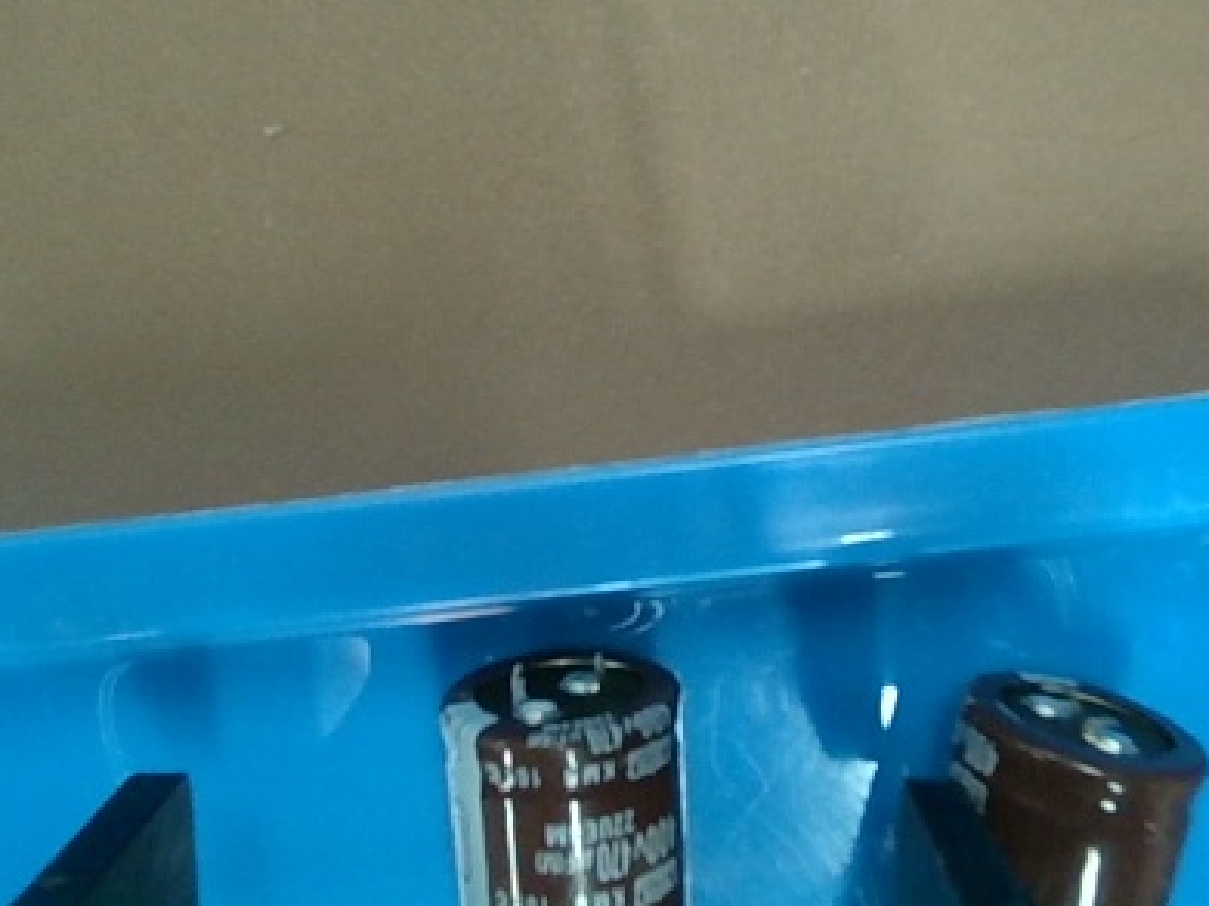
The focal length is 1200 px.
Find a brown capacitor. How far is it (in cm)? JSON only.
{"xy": [570, 864], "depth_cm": 14.0}
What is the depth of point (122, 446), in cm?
16.6
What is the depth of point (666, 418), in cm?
16.3
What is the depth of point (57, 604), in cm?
13.6
